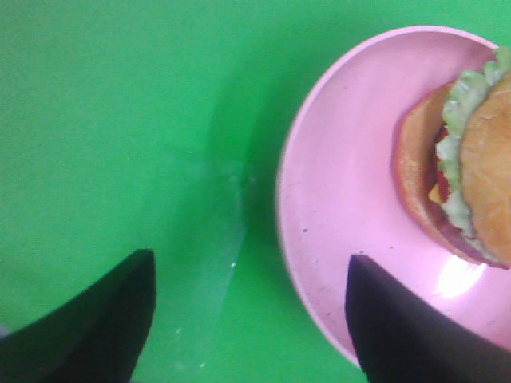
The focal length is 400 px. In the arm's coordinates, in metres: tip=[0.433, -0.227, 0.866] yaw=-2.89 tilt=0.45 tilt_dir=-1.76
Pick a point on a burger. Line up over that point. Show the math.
Burger: pixel (471, 167)
Spot straight below the gripper: (214, 241)
Gap right in the picture ≈ 0.124 m
Gap up in the picture ≈ 0.039 m
Picture right, in the arm's axes = (cos(yaw), sin(yaw)) = (cos(-2.89), sin(-2.89)) = (-0.969, -0.249)
Picture up, in the arm's axes = (-sin(yaw), cos(yaw)) = (0.249, -0.969)
Move = gap right × picture right + gap up × picture up = 0.124 × (-0.969, -0.249) + 0.039 × (0.249, -0.969) = (-0.110, -0.069) m
New position = tip + move = (0.433, -0.227) + (-0.110, -0.069) = (0.323, -0.296) m
Length of the move = √((-0.110)² + (-0.069)²) = 0.130 m
Lined up before the move (within 0.02 m)? 0.130 ≥ 0.02, so no
